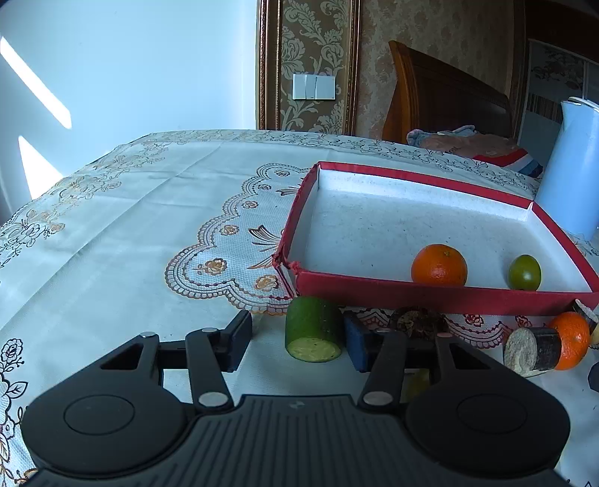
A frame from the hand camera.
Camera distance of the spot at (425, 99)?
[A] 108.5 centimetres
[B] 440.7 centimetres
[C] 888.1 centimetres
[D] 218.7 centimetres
A
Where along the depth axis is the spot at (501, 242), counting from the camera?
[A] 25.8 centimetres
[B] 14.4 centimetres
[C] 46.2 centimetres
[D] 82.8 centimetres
A
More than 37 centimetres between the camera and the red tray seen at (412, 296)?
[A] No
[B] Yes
A
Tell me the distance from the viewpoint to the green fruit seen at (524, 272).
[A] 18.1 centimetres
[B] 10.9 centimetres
A
